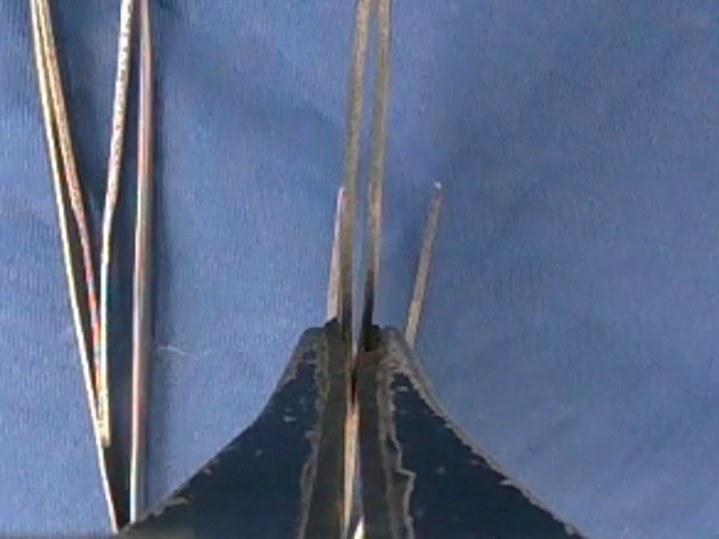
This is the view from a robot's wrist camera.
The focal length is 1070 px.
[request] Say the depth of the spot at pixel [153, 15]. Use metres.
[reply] 0.155 m
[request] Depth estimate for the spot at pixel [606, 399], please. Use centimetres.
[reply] 18.1 cm
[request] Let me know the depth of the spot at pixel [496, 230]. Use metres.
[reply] 0.170 m
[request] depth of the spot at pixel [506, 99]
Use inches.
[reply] 6.4 in
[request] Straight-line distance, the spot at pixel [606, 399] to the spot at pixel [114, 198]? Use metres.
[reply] 0.088 m
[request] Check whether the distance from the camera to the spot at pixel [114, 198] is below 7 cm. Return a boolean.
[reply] false
